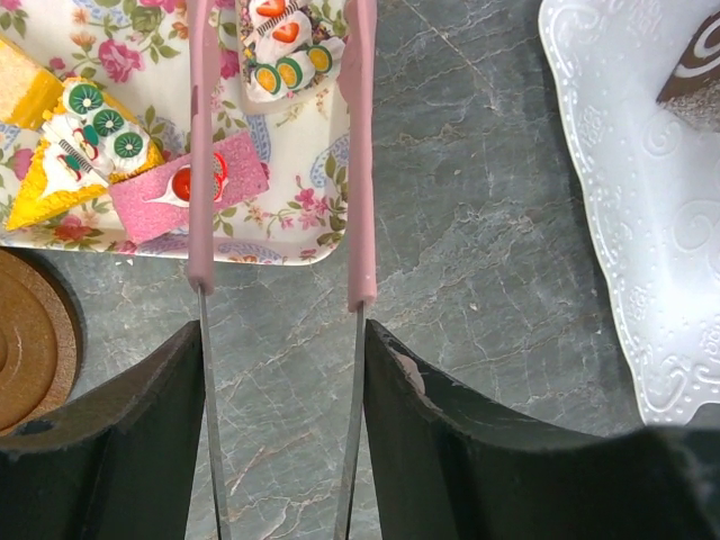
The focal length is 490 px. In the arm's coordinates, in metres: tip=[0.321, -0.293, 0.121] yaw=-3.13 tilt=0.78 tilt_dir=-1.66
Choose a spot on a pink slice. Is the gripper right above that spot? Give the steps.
Pink slice: at (236, 181)
Spot straight below the gripper: (263, 285)
Gap right in the image ~ -0.013 m
Gap up in the image ~ 0.050 m
Image right, in the arm's axes = (cos(yaw), sin(yaw)) = (cos(-3.13), sin(-3.13)) = (-1.000, -0.012)
Image up, in the arm's axes = (-sin(yaw), cos(yaw)) = (0.012, -1.000)
Move = gap right * image right + gap up * image up = -0.013 * (-1.000, -0.012) + 0.050 * (0.012, -1.000) = (0.014, -0.050) m
Goal = tip + move = (0.321, -0.293) + (0.014, -0.050) = (0.335, -0.343) m
Length of the move = sqrt(0.014**2 + (-0.050)**2) = 0.052 m
Lined up (within 0.02 m)? 0.052 >= 0.02, so no
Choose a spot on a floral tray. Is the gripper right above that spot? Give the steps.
Floral tray: at (276, 243)
Spot straight below the gripper: (263, 285)
Gap right in the image ~ 0.006 m
Gap up in the image ~ 0.022 m
Image right, in the arm's axes = (cos(yaw), sin(yaw)) = (cos(-3.13), sin(-3.13)) = (-1.000, -0.012)
Image up, in the arm's axes = (-sin(yaw), cos(yaw)) = (0.012, -1.000)
Move = gap right * image right + gap up * image up = 0.006 * (-1.000, -0.012) + 0.022 * (0.012, -1.000) = (-0.006, -0.022) m
Goal = tip + move = (0.321, -0.293) + (-0.006, -0.022) = (0.315, -0.315) m
Length of the move = sqrt((-0.006)**2 + (-0.022)**2) = 0.023 m
Lined up (within 0.02 m)? 0.023 >= 0.02, so no
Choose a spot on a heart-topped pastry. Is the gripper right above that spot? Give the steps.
Heart-topped pastry: at (284, 52)
Spot straight below the gripper: (263, 285)
Gap right in the image ~ 0.007 m
Gap up in the image ~ 0.103 m
Image right, in the arm's axes = (cos(yaw), sin(yaw)) = (cos(-3.13), sin(-3.13)) = (-1.000, -0.012)
Image up, in the arm's axes = (-sin(yaw), cos(yaw)) = (0.012, -1.000)
Move = gap right * image right + gap up * image up = 0.007 * (-1.000, -0.012) + 0.103 * (0.012, -1.000) = (-0.006, -0.103) m
Goal = tip + move = (0.321, -0.293) + (-0.006, -0.103) = (0.315, -0.396) m
Length of the move = sqrt((-0.006)**2 + (-0.103)**2) = 0.103 m
Lined up (within 0.02 m)? 0.103 >= 0.02, so no
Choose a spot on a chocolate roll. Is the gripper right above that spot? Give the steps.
Chocolate roll: at (716, 68)
Spot straight below the gripper: (263, 285)
Gap right in the image ~ 0.218 m
Gap up in the image ~ 0.105 m
Image right, in the arm's axes = (cos(yaw), sin(yaw)) = (cos(-3.13), sin(-3.13)) = (-1.000, -0.012)
Image up, in the arm's axes = (-sin(yaw), cos(yaw)) = (0.012, -1.000)
Move = gap right * image right + gap up * image up = 0.218 * (-1.000, -0.012) + 0.105 * (0.012, -1.000) = (-0.217, -0.108) m
Goal = tip + move = (0.321, -0.293) + (-0.217, -0.108) = (0.104, -0.401) m
Length of the move = sqrt((-0.217)**2 + (-0.108)**2) = 0.242 m
Lined up (within 0.02 m)? 0.242 >= 0.02, so no
